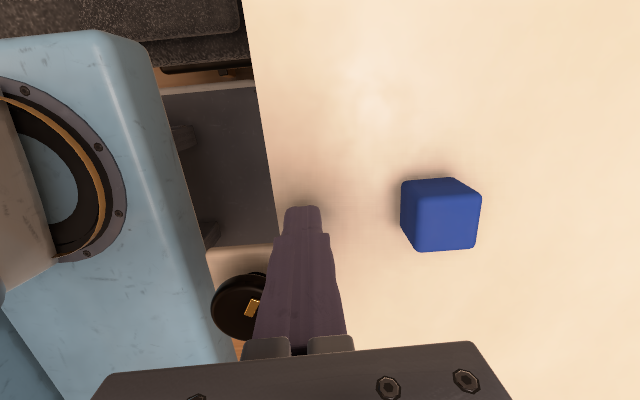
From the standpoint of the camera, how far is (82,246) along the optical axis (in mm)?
187

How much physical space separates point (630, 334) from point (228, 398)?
336mm

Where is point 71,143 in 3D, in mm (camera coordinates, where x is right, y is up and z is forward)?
(-153, 35, 161)

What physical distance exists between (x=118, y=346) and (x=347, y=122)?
0.925 feet

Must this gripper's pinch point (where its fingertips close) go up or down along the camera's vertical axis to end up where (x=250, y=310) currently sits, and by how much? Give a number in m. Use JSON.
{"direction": "down", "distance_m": 0.054}

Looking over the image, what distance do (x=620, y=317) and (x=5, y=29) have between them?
2.578ft

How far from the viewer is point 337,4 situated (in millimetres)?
134

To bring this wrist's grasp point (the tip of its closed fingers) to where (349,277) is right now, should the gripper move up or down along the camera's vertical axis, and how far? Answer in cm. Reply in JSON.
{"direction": "down", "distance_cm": 4.7}

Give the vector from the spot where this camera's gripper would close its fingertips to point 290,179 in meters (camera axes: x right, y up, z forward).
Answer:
(-0.008, 0.025, 0.001)

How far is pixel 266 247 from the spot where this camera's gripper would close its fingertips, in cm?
3.5

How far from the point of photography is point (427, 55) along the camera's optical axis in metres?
0.143

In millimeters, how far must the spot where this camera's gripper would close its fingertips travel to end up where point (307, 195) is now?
15

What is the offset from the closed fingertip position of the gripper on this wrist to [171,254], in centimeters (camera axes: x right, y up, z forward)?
(-10.5, -3.1, 3.7)

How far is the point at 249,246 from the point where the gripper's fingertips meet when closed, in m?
0.045

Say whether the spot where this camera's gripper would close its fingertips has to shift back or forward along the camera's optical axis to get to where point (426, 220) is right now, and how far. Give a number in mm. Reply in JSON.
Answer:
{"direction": "back", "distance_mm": 27}

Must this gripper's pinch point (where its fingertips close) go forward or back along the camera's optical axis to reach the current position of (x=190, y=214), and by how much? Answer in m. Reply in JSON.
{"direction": "forward", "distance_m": 0.060}

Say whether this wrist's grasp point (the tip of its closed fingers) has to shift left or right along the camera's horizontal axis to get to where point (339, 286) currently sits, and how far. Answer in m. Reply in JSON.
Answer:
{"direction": "right", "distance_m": 0.026}

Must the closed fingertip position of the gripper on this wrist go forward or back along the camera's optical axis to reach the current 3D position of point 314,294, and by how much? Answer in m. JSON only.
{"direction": "back", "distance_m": 0.079}

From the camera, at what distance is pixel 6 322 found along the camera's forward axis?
23.7 centimetres

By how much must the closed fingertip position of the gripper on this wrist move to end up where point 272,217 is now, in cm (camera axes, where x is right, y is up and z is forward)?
(-14.1, -4.4, 66.7)
